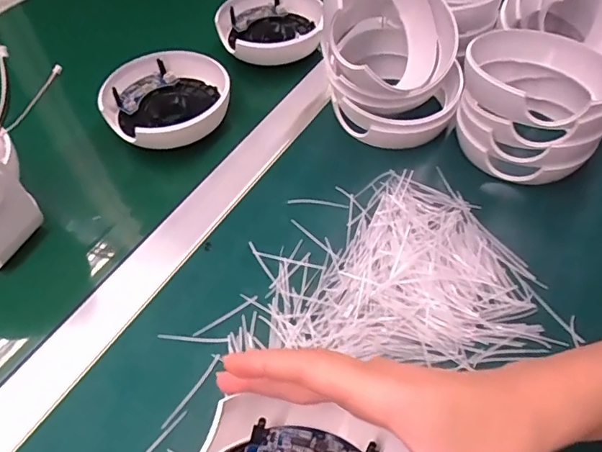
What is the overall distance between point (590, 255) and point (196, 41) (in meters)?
0.635

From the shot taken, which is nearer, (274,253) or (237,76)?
(274,253)

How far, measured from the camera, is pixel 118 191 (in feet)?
3.186

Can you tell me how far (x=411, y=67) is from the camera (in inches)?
18.06

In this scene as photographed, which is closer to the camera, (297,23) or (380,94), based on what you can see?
(380,94)

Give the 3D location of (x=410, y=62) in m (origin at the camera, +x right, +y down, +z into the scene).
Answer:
(0.103, -0.154, 0.459)

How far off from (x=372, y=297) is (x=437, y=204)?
108mm

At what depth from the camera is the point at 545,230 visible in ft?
1.289

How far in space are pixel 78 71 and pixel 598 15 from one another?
748 mm

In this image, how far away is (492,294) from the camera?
350 millimetres

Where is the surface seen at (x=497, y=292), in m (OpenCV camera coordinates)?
(0.142, 0.048, 0.351)

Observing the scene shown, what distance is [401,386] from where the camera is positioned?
0.197 metres

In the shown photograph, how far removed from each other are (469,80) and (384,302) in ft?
0.631

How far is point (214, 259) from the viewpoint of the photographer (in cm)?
37.6

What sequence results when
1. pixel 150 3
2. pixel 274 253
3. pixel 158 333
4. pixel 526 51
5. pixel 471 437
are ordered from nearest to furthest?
pixel 471 437, pixel 158 333, pixel 274 253, pixel 526 51, pixel 150 3

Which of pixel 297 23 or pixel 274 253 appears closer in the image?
pixel 274 253

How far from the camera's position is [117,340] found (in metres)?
0.334

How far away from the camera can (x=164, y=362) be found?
329mm

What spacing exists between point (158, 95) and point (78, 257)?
17.3 centimetres

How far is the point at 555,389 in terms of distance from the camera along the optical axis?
208 mm

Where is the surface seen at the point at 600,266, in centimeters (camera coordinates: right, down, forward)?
(23.0, 3.1, 37.5)

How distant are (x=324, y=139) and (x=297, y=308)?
0.190 m

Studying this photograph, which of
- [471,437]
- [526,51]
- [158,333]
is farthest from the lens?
[526,51]
